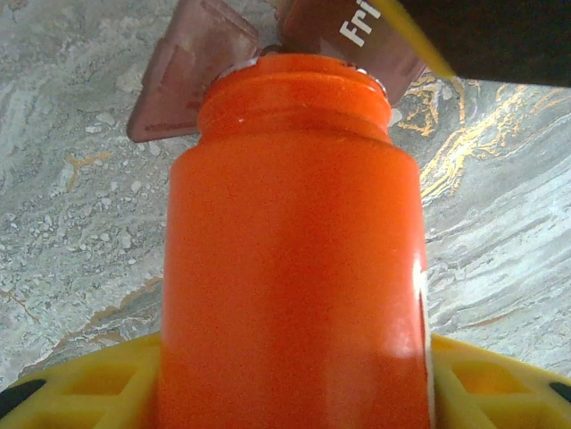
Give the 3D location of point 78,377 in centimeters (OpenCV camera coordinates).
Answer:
(-3.8, 2.9, 6.3)

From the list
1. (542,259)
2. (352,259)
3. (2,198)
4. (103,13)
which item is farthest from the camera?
(542,259)

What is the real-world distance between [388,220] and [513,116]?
9.4cm

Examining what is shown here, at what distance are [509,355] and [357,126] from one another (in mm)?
169

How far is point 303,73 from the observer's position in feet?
0.209

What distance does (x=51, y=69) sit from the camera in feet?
0.347

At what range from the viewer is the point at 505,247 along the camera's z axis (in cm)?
14.6

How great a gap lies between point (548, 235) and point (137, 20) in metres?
0.172

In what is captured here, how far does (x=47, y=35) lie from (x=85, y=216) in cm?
5.9

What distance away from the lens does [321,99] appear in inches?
2.55

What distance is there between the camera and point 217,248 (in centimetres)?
5.9

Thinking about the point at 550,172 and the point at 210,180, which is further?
the point at 550,172

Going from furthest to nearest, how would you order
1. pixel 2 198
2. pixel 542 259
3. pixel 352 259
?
pixel 542 259 → pixel 2 198 → pixel 352 259

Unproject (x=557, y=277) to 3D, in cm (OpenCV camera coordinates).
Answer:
(12.0, 2.8, 15.5)

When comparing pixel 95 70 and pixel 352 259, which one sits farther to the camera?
pixel 95 70

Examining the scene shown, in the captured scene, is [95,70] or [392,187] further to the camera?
[95,70]

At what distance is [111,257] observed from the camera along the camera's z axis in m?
0.134

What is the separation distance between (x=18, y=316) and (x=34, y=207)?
0.170ft

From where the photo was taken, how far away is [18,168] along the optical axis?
11.7cm

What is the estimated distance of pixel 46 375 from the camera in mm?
63

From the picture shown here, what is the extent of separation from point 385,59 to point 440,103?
0.127 feet

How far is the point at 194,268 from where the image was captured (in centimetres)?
6.1

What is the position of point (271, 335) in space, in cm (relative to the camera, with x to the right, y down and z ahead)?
(-0.3, 1.9, 5.5)
